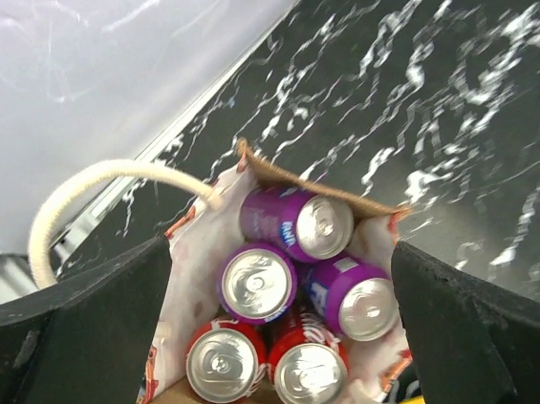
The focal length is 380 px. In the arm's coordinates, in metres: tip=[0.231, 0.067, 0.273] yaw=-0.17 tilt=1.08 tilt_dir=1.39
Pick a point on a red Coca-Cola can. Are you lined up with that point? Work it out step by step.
Red Coca-Cola can: pixel (226, 366)
Spot straight below the gripper: (278, 265)
Gap right in the picture ≈ -0.039 m
Gap up in the picture ≈ -0.075 m
Picture right, in the arm's axes = (cos(yaw), sin(yaw)) = (cos(-0.17), sin(-0.17)) = (0.986, -0.169)
Picture up, in the arm's axes = (-sin(yaw), cos(yaw)) = (0.169, 0.986)
Move = gap right * picture right + gap up * picture up = -0.039 * (0.986, -0.169) + (-0.075) * (0.169, 0.986) = (-0.051, -0.067) m
New position = tip + move = (0.231, 0.067) + (-0.051, -0.067) = (0.180, 0.000) m
Distance to move = sqrt((-0.051)^2 + (-0.067)^2) = 0.084 m
Lined up (within 0.02 m)? 0.084 >= 0.02, so no
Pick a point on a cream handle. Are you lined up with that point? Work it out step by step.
Cream handle: pixel (102, 171)
Spot straight below the gripper: (278, 265)
Gap right in the picture ≈ -0.092 m
Gap up in the picture ≈ 0.043 m
Picture right, in the arm's axes = (cos(yaw), sin(yaw)) = (cos(-0.17), sin(-0.17)) = (0.986, -0.169)
Picture up, in the arm's axes = (-sin(yaw), cos(yaw)) = (0.169, 0.986)
Move = gap right * picture right + gap up * picture up = -0.092 * (0.986, -0.169) + 0.043 * (0.169, 0.986) = (-0.083, 0.058) m
New position = tip + move = (0.231, 0.067) + (-0.083, 0.058) = (0.148, 0.125) m
Distance to move = sqrt((-0.083)^2 + 0.058^2) = 0.101 m
Lined up (within 0.02 m)? 0.101 >= 0.02, so no
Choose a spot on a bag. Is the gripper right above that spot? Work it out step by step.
Bag: pixel (206, 235)
Spot straight below the gripper: (278, 265)
Gap right in the picture ≈ -0.065 m
Gap up in the picture ≈ 0.028 m
Picture right, in the arm's axes = (cos(yaw), sin(yaw)) = (cos(-0.17), sin(-0.17)) = (0.986, -0.169)
Picture up, in the arm's axes = (-sin(yaw), cos(yaw)) = (0.169, 0.986)
Move = gap right * picture right + gap up * picture up = -0.065 * (0.986, -0.169) + 0.028 * (0.169, 0.986) = (-0.059, 0.039) m
New position = tip + move = (0.231, 0.067) + (-0.059, 0.039) = (0.172, 0.106) m
Distance to move = sqrt((-0.059)^2 + 0.039^2) = 0.071 m
Lined up (within 0.02 m)? 0.071 >= 0.02, so no
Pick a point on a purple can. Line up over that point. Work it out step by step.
Purple can: pixel (308, 223)
Spot straight below the gripper: (278, 265)
Gap right in the picture ≈ 0.024 m
Gap up in the picture ≈ 0.033 m
Picture right, in the arm's axes = (cos(yaw), sin(yaw)) = (cos(-0.17), sin(-0.17)) = (0.986, -0.169)
Picture up, in the arm's axes = (-sin(yaw), cos(yaw)) = (0.169, 0.986)
Move = gap right * picture right + gap up * picture up = 0.024 * (0.986, -0.169) + 0.033 * (0.169, 0.986) = (0.029, 0.028) m
New position = tip + move = (0.231, 0.067) + (0.029, 0.028) = (0.260, 0.095) m
Distance to move = sqrt(0.029^2 + 0.028^2) = 0.040 m
Already lined up (within 0.02 m)? 0.040 >= 0.02, so no
